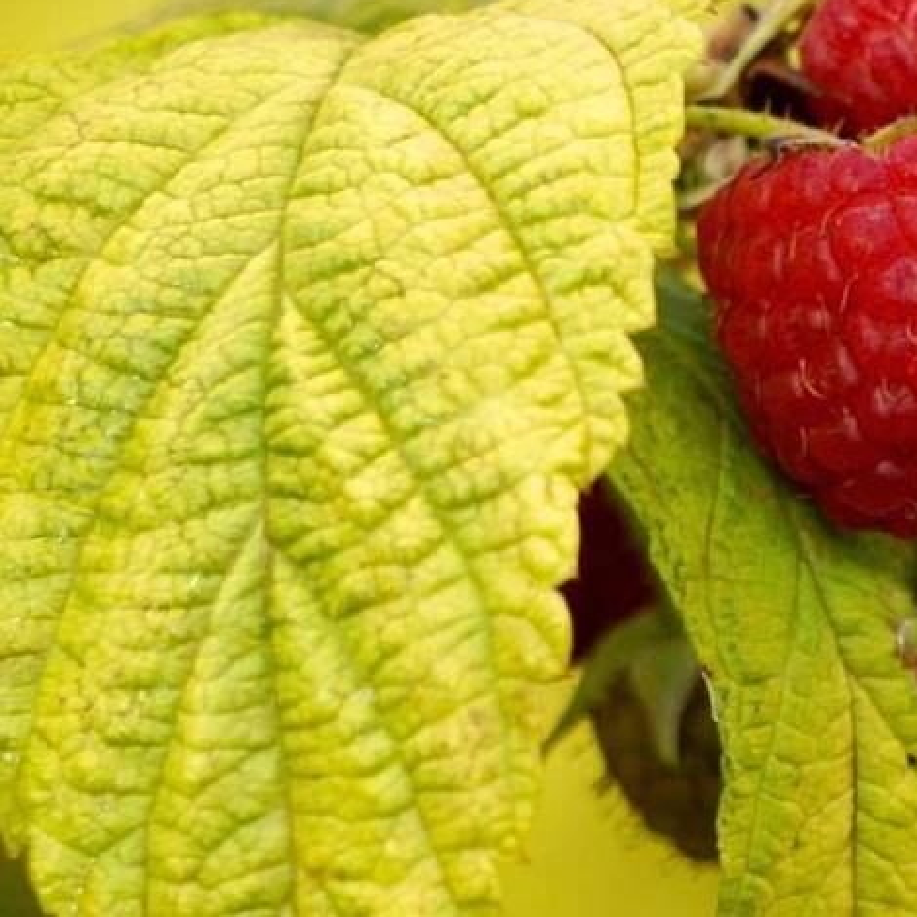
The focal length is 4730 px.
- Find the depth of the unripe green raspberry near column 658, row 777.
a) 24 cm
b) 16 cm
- a)
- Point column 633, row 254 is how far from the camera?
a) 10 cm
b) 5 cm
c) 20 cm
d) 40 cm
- c)
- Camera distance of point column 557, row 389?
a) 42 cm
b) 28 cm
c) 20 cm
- c)
